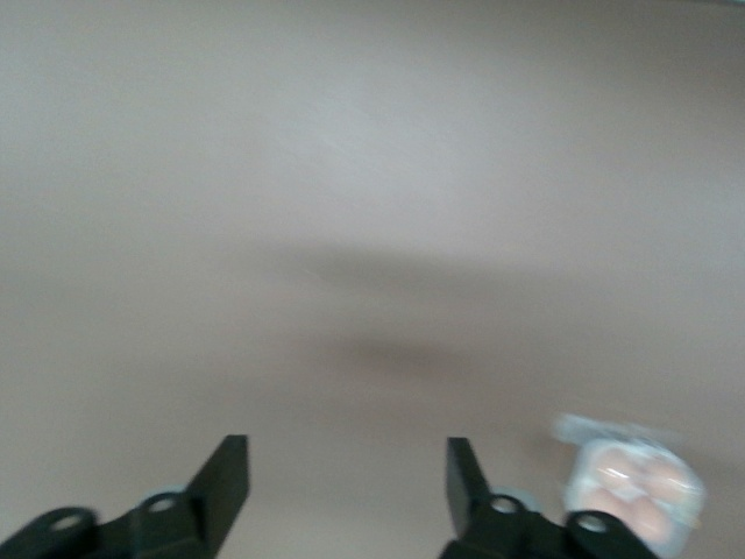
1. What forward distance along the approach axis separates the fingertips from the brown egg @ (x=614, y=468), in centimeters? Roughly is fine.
I'd say 28 centimeters.
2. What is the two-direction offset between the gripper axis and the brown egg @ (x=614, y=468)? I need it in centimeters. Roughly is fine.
Move the gripper 25 centimeters to the right and 15 centimeters down.
